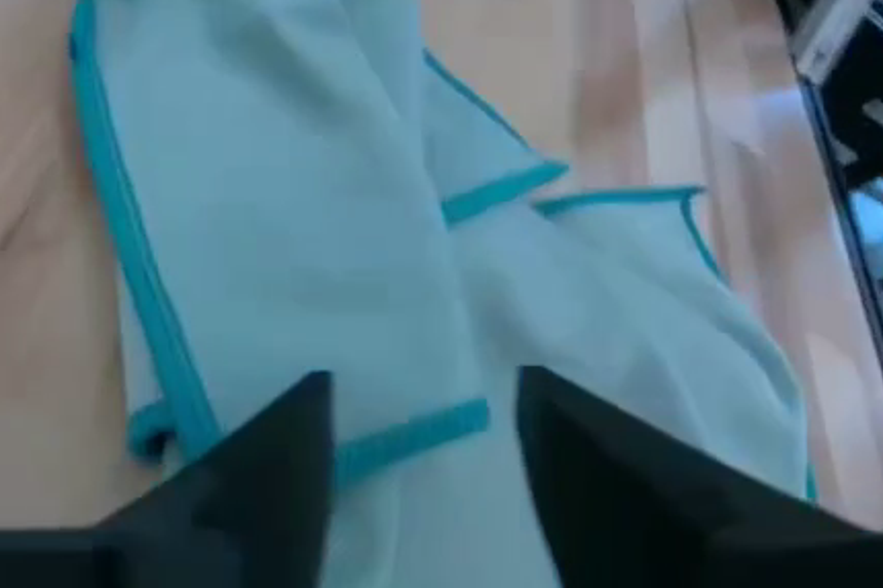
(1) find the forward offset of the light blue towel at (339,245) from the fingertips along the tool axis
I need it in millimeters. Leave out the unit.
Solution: 35
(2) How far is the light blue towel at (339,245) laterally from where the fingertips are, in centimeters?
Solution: left: 1.5
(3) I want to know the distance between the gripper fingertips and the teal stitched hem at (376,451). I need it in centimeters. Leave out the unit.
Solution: 1.5
